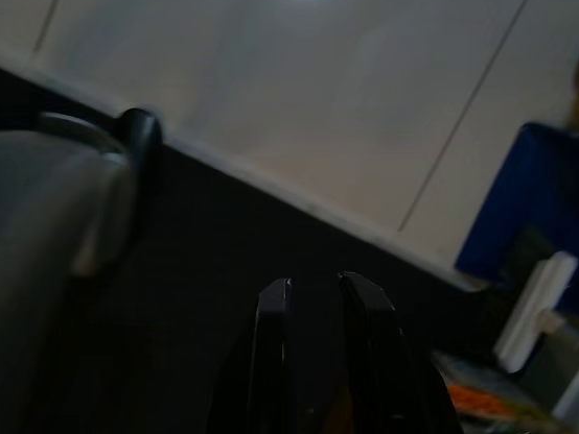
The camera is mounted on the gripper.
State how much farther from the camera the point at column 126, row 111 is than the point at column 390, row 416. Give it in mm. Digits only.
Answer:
543
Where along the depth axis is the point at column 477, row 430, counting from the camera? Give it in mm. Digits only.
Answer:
606
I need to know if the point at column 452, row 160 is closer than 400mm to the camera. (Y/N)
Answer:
N
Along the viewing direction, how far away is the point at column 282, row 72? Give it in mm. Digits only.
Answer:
623
